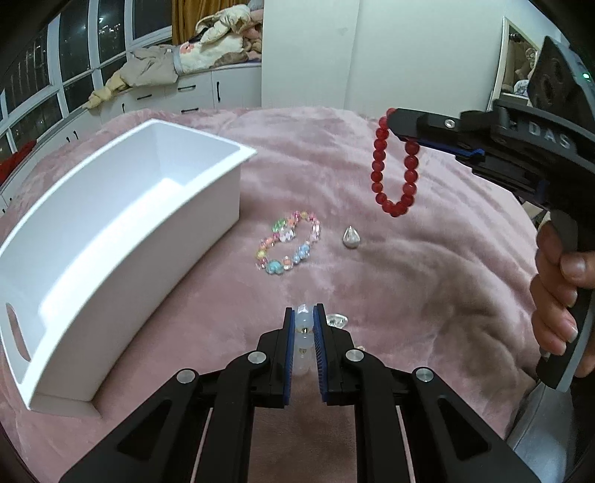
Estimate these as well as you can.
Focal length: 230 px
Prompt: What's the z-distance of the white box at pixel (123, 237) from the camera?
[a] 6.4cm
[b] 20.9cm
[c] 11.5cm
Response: c

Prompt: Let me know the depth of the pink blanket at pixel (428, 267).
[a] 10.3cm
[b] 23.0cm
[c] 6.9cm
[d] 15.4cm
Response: b

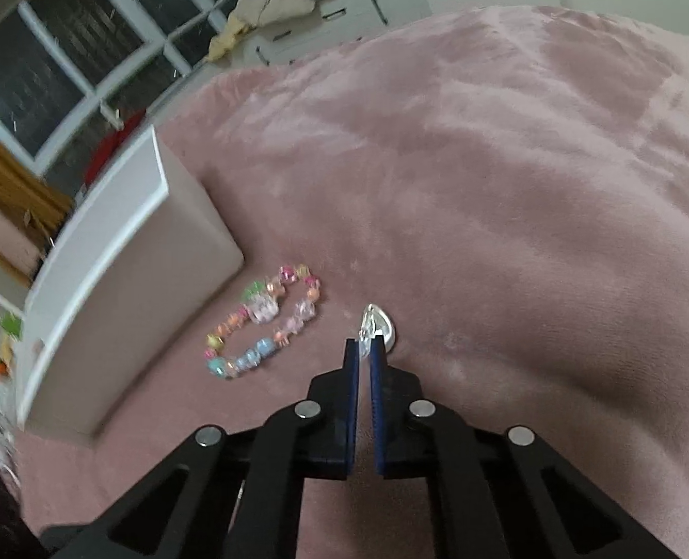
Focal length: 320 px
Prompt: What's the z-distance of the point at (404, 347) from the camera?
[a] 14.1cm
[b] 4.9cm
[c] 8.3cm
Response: a

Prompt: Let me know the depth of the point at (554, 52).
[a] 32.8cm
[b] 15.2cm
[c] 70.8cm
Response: b

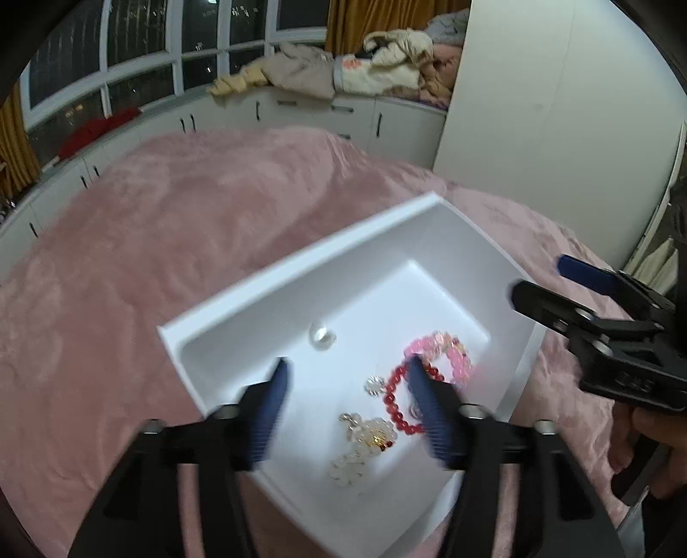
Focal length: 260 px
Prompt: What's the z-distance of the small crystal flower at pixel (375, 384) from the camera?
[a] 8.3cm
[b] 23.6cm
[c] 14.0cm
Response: b

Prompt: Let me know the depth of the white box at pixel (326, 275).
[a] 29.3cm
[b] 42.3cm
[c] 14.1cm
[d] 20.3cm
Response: d

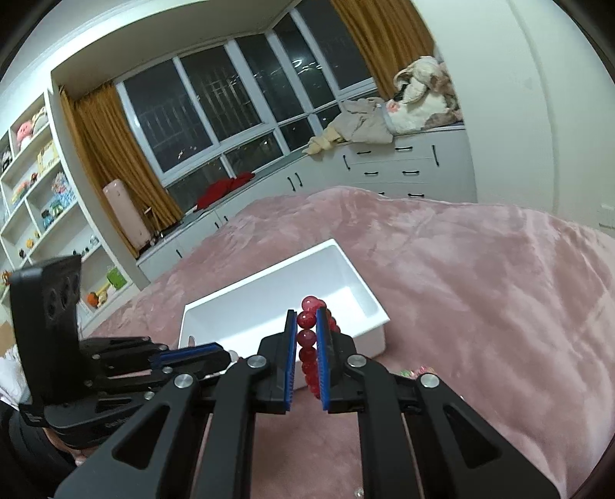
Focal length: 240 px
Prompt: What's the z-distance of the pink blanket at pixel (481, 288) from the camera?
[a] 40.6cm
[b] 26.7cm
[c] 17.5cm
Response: b

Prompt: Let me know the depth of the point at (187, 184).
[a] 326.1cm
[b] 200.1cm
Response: b

